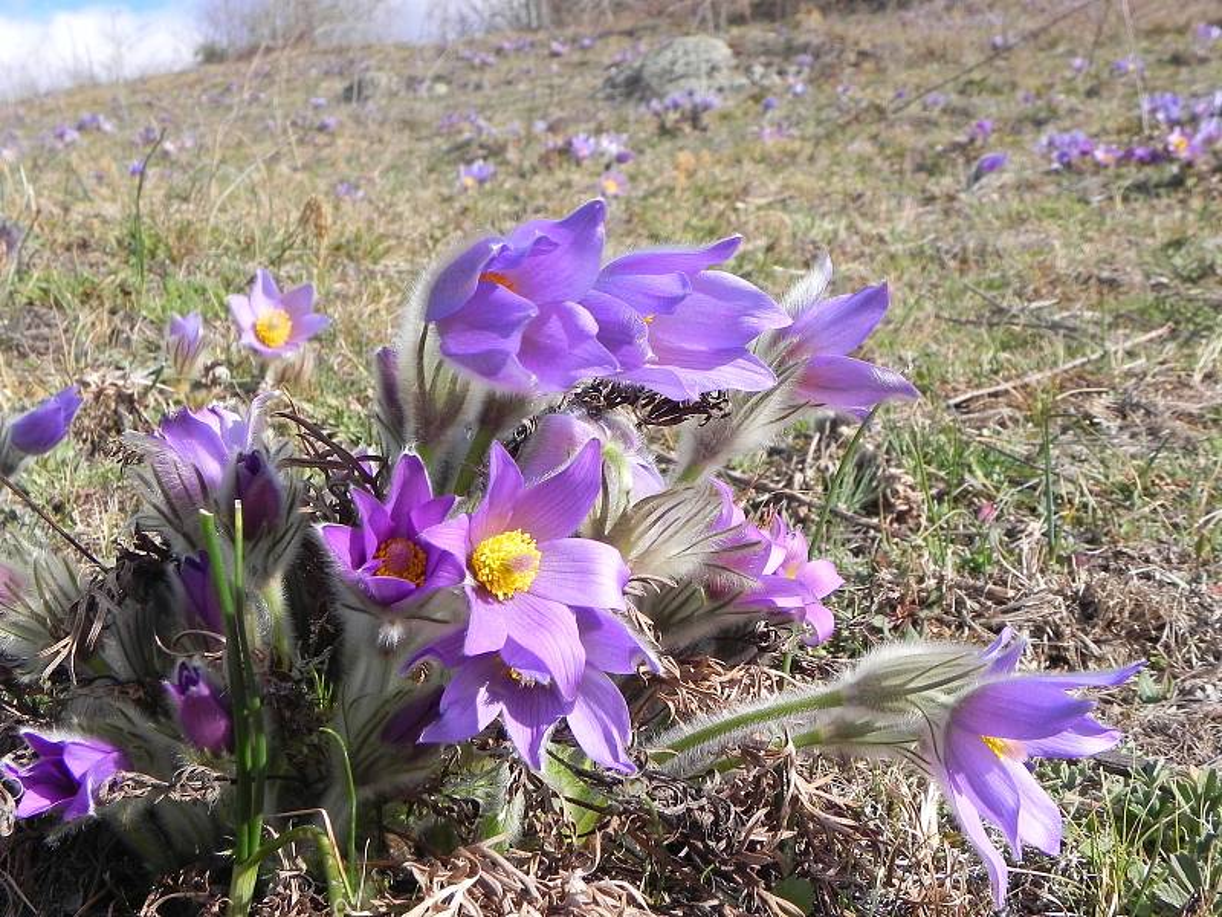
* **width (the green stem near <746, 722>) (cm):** 0.5
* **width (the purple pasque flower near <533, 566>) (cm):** 5.7
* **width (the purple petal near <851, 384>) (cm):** 1.6
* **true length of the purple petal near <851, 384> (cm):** 3.5
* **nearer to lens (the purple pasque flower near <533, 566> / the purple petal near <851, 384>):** purple pasque flower
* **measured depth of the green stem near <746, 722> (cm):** 43.2
